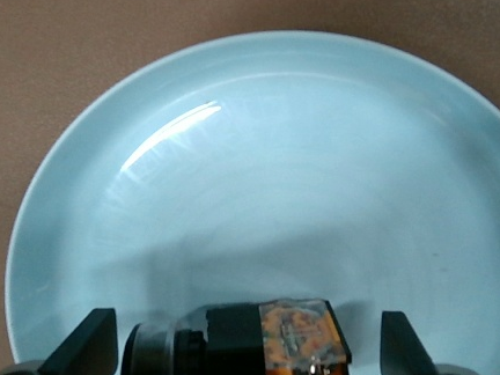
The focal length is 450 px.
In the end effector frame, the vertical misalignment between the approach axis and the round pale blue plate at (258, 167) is 6 cm up.
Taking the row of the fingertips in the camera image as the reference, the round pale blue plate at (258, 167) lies above it.
